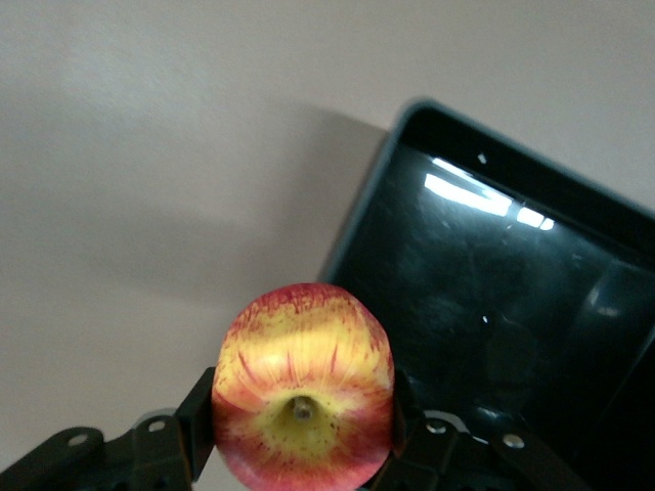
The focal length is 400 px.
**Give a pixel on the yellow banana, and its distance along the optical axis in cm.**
No yellow banana in view

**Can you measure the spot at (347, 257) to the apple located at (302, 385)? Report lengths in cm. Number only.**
21.3

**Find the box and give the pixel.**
(490, 298)

